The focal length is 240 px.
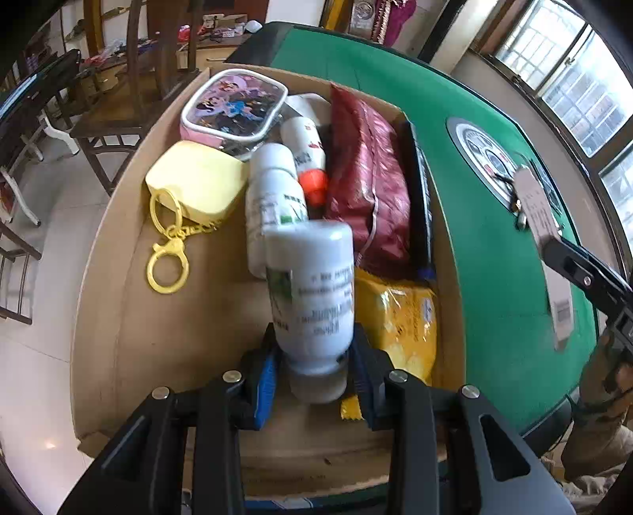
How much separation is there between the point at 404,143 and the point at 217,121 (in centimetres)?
15.5

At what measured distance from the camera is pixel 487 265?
0.21m

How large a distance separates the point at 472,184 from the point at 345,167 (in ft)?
0.71

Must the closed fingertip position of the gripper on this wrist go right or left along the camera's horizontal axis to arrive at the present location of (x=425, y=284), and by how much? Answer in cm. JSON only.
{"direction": "right", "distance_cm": 7.1}

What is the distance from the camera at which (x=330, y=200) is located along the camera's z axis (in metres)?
0.14

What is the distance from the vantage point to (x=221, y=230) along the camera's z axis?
0.14 metres

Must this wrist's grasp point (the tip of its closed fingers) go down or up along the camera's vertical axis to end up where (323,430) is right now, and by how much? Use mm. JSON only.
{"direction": "down", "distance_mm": 58}

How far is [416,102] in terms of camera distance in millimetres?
310

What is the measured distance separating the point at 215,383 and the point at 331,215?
10.5 centimetres

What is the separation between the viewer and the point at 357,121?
160mm

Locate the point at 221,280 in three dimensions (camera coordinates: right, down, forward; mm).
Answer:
(-53, 8, 131)

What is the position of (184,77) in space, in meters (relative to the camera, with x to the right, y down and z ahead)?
(-0.506, -0.734, 0.621)

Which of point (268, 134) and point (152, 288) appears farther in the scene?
point (268, 134)

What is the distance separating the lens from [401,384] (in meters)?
0.07

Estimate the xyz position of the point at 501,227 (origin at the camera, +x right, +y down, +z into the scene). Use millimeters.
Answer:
(235, -50, 239)

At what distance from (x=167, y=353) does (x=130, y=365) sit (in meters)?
0.03

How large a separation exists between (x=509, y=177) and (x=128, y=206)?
49.2cm

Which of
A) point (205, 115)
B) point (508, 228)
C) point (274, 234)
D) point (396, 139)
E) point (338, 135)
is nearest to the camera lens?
point (274, 234)

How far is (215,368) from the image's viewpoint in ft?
0.37

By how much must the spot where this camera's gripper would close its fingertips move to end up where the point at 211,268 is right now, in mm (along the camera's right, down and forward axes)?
(-59, -34, 1)

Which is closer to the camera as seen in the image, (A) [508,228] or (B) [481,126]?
(A) [508,228]

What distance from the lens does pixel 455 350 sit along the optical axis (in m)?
0.13

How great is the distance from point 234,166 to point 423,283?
5.54 inches

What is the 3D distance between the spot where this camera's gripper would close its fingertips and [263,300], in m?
0.03

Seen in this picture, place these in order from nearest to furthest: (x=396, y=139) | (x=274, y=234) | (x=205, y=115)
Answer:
(x=274, y=234) < (x=205, y=115) < (x=396, y=139)

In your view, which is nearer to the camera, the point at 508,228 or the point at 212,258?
the point at 212,258

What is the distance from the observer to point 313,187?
0.15 metres
